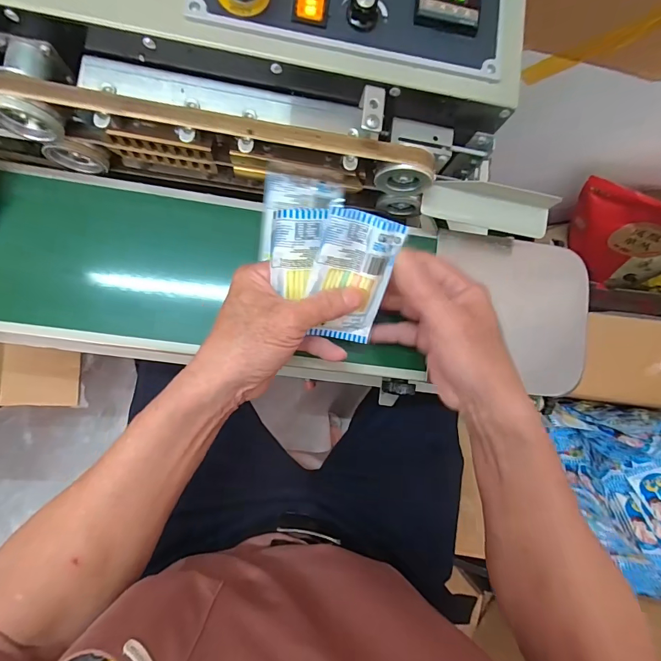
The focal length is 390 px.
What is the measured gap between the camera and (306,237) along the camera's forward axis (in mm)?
285

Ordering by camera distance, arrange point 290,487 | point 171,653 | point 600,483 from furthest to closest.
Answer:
point 600,483, point 290,487, point 171,653

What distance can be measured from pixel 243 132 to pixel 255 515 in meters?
0.390

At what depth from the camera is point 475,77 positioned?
297mm

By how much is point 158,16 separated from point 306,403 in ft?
2.689

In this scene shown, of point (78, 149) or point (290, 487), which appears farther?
point (290, 487)

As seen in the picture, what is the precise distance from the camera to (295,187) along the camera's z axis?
350 mm

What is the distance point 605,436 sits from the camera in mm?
656

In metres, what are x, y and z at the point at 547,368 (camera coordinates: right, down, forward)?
(0.230, 0.040, 0.416)

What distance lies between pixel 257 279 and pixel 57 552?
0.218 metres

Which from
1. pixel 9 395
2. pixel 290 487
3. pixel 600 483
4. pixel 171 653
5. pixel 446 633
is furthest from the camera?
pixel 9 395

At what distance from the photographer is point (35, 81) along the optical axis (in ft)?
0.931

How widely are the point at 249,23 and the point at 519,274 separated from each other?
1.117 ft

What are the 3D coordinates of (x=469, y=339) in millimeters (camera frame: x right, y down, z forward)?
(96, 6, 269)

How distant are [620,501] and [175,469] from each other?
2.375 feet

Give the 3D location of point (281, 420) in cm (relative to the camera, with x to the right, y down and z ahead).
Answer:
(-12.4, 22.9, 99.3)

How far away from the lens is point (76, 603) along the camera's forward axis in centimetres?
25.3

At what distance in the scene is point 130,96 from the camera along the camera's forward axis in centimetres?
29.1

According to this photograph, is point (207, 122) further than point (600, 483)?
No

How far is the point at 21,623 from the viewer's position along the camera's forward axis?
24.0 centimetres

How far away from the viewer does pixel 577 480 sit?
2.043ft

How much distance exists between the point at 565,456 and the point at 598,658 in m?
0.468

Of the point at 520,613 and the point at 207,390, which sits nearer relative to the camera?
the point at 207,390
